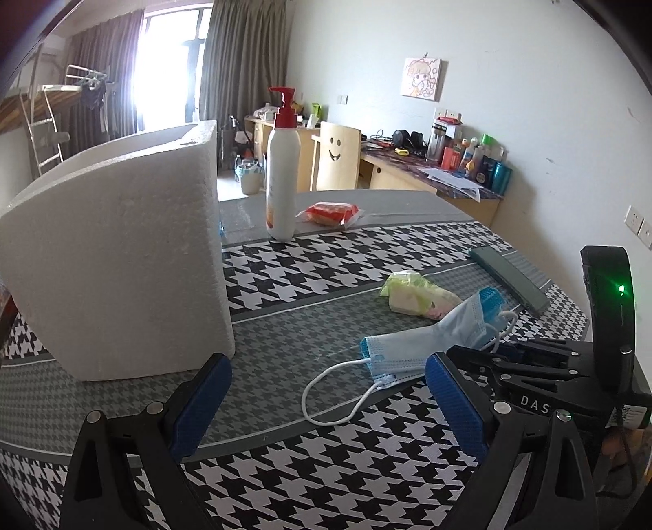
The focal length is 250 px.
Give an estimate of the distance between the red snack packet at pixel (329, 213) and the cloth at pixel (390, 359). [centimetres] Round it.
It comes to 25 cm.

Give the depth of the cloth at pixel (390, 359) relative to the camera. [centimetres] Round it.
Somewhere near 20 cm.

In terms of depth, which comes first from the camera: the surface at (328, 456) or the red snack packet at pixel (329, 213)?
It's the surface at (328, 456).

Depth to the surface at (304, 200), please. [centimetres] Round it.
About 45 cm from the camera.

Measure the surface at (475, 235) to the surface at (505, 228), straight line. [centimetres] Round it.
Looks like 80 cm.

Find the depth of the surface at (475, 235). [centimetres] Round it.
It's roughly 46 cm from the lens.

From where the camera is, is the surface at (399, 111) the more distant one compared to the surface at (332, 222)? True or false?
True.

